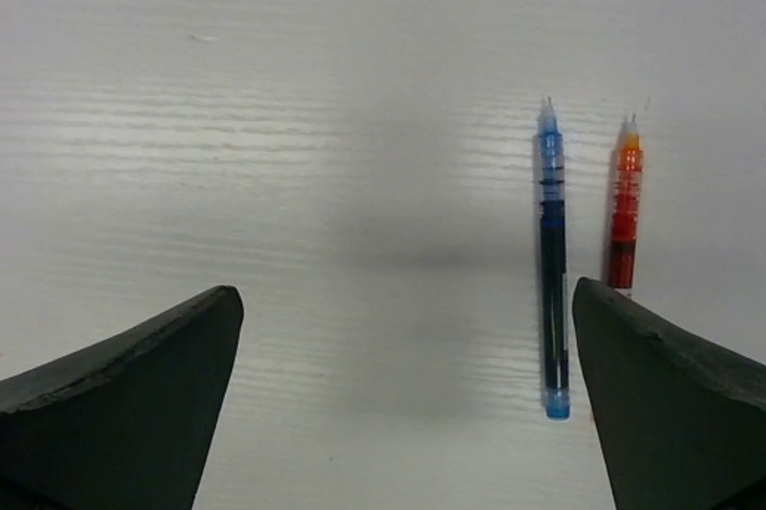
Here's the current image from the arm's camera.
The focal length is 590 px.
How far ahead of the fingertips is the blue pen seen at (552, 263), measured along the gripper's pointing direction (inches)?
1.9
What lateral offset separates the red-orange pen seen at (627, 164) from the gripper's fingertips (inches)?
3.2 to the right
hmm, the blue pen seen at (552, 263)... left of my hand or right?
right
Along the direction of approach, how far does the red-orange pen seen at (627, 164) lie ahead of the tips (inches)?
2.9
